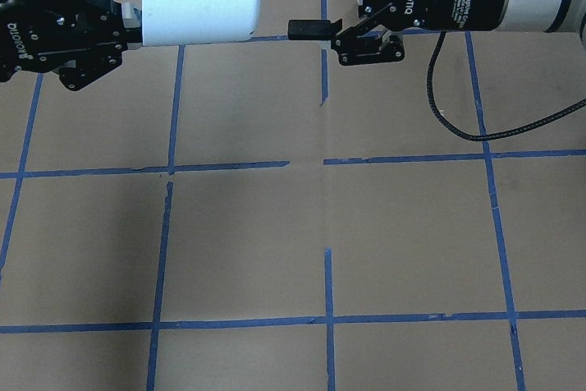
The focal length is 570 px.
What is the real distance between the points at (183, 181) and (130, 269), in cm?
15.2
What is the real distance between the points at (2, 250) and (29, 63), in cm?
50.9
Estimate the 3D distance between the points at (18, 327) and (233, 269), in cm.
30.9
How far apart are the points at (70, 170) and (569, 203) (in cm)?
76.0
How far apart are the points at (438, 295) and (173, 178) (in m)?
0.43
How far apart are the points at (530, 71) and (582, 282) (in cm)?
34.5
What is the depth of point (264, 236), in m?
0.84
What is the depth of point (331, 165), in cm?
87.8
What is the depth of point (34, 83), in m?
0.97
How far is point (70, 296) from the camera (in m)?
0.82
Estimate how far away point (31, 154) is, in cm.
91.5
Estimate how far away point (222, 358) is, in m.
0.77
